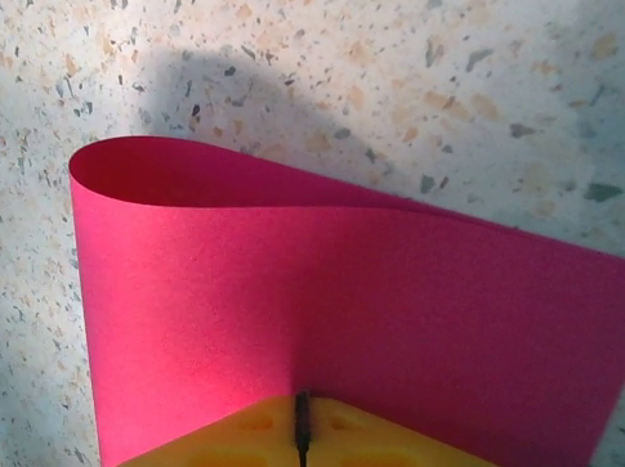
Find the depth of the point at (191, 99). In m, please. 0.090m
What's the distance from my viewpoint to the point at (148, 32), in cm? 9.1cm
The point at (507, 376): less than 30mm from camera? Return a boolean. false
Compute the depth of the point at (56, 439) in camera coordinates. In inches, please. 6.0in
